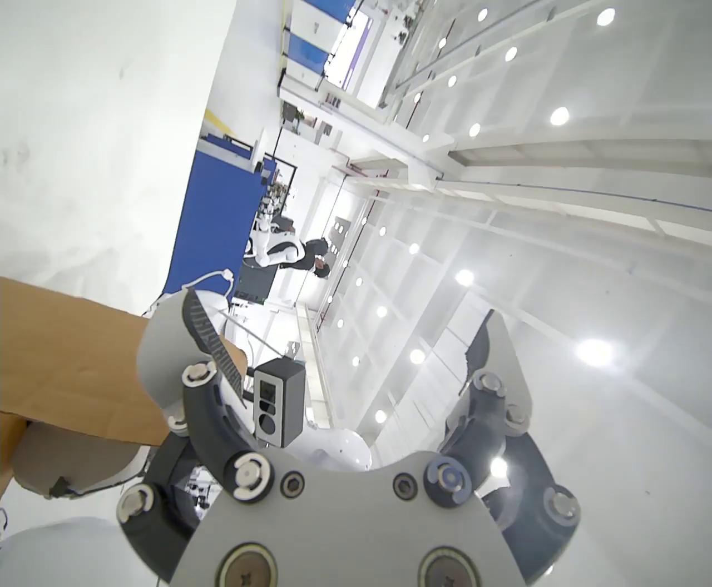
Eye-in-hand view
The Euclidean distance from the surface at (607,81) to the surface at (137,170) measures 8.6 m.
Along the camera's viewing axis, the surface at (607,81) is 4.9 m out.
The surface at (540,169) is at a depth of 6.4 m.
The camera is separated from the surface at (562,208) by 5.5 m.
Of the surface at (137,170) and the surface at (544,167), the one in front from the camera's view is the surface at (137,170).
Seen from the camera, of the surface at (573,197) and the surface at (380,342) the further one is the surface at (380,342).
